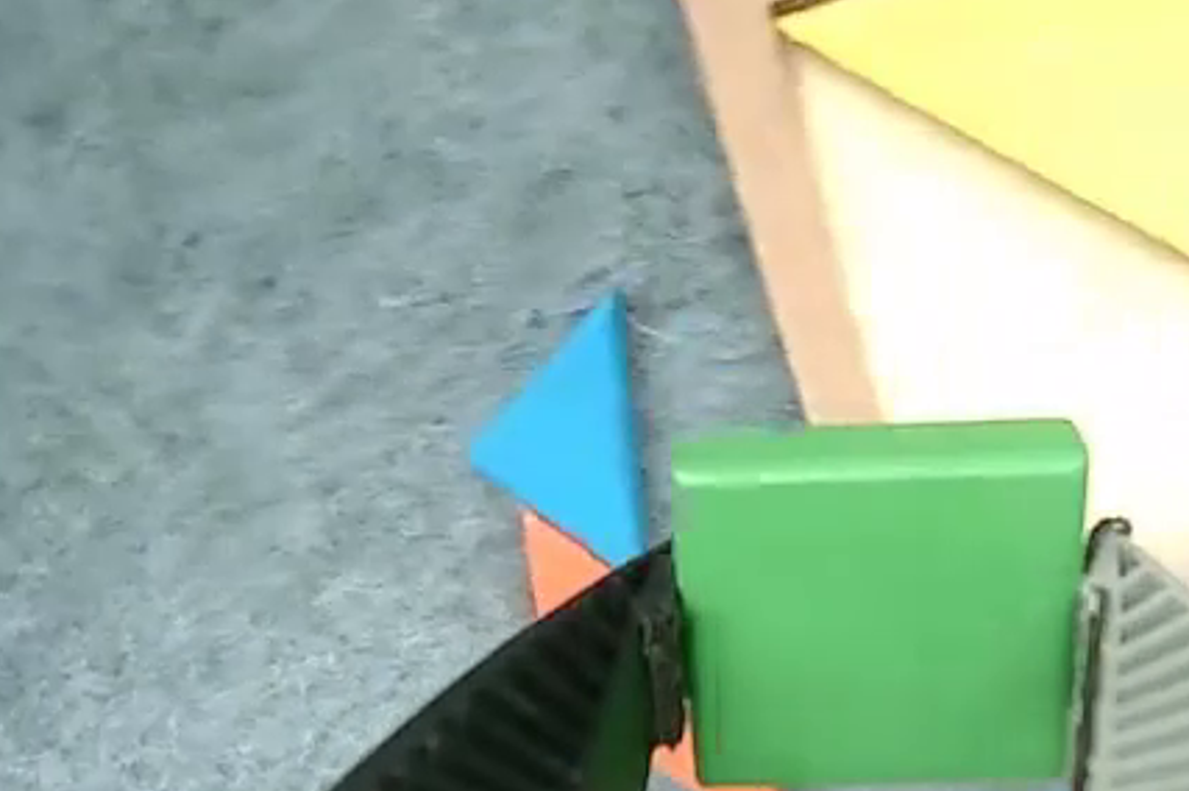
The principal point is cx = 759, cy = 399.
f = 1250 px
Query: With axes x right, y down, z forward, give the vector in metres that goes from the camera to the green square.
Result: (0.012, 0.017, 0.123)
Query: I need the 3D location of the smooth blue triangle in the camera's coordinate frame (x right, y down, z forward). What is it in metres?
Result: (-0.030, 0.007, 0.186)
